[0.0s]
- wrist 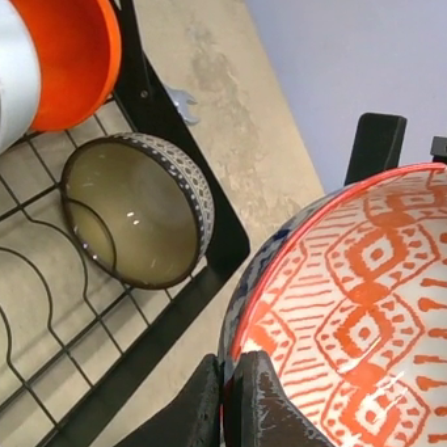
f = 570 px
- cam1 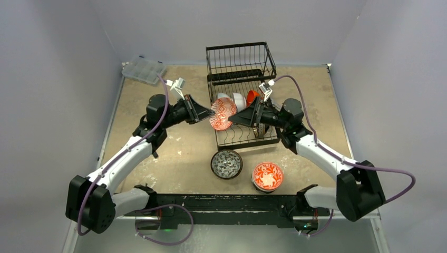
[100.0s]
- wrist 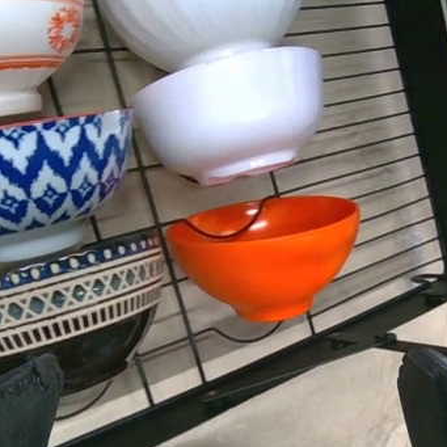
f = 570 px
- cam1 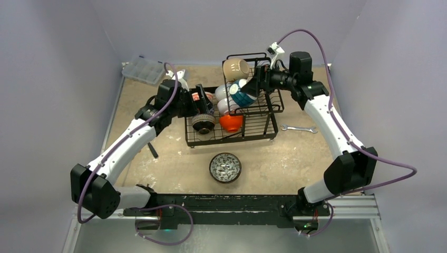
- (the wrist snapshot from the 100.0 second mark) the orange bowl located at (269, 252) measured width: 9.3 cm
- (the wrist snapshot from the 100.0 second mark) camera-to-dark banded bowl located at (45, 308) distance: 21.6 cm
